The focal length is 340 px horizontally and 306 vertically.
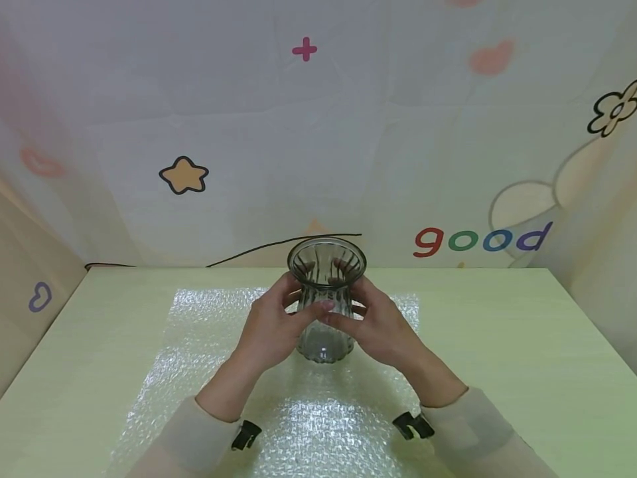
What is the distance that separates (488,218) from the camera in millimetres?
701

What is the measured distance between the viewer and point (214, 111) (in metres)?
0.538

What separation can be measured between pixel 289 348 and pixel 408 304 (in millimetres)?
320

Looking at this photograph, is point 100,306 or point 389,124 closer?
point 389,124

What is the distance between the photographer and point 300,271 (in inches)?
17.45

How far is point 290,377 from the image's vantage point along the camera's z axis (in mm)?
550

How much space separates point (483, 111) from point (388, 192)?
0.655 ft

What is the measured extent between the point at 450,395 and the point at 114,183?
2.062ft

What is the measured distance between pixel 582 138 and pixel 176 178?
0.682 meters

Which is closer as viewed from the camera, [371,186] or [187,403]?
[187,403]

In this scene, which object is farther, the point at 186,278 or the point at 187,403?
the point at 186,278

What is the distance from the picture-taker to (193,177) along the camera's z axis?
1.992 feet

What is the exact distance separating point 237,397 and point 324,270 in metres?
0.209

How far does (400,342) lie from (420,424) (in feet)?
0.328

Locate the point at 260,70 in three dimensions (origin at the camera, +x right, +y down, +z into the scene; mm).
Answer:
(-88, -281, 506)

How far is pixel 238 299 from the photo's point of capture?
666 mm

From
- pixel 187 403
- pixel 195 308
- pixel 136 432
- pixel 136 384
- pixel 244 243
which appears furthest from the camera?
pixel 244 243

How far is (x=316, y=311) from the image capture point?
43.2cm

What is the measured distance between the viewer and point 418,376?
0.386 meters

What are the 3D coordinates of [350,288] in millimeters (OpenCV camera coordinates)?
(41, 73, 462)

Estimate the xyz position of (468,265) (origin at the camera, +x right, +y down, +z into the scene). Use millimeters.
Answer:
(318, 62, 768)

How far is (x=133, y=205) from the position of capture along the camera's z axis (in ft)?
2.048

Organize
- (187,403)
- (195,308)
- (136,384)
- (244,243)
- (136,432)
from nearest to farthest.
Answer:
(187,403)
(136,432)
(136,384)
(195,308)
(244,243)
